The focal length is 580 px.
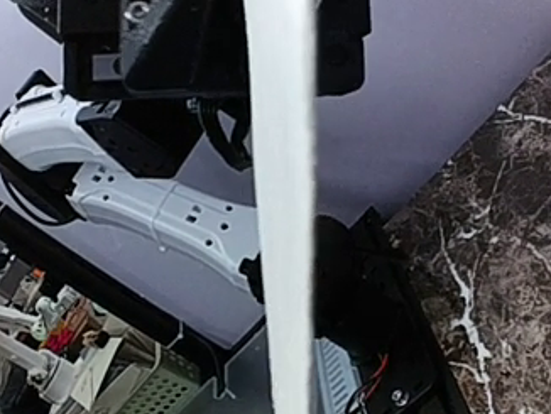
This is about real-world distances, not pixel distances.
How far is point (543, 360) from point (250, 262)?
0.229 m

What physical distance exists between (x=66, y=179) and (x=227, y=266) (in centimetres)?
17.8

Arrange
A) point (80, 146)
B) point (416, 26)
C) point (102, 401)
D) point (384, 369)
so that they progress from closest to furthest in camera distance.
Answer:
1. point (80, 146)
2. point (384, 369)
3. point (416, 26)
4. point (102, 401)

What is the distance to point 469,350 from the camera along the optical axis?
1.390ft

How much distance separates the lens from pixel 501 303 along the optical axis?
0.426m

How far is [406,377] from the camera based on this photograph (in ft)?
1.473

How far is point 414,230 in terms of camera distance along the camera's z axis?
59.4cm

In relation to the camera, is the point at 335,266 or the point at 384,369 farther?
the point at 384,369

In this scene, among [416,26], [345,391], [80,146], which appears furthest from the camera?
[416,26]

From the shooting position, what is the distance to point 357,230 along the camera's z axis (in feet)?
2.197

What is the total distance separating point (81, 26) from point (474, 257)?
0.410m

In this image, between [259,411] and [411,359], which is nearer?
[411,359]

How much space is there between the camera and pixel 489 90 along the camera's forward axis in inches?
24.57

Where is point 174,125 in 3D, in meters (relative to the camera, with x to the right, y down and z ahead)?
(-0.054, -0.044, 0.306)

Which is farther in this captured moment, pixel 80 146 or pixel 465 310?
pixel 465 310

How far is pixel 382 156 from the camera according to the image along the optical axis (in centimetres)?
65.0

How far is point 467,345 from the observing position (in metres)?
0.429

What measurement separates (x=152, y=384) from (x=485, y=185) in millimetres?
500

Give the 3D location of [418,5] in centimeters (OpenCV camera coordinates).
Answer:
(15.3, -21.9, 59.0)

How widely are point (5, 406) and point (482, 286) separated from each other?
3.371m

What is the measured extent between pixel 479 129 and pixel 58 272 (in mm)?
529

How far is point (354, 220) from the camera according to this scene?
2.244 ft

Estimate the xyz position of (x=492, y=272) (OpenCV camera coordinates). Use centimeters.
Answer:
(18.0, 5.4, 45.6)
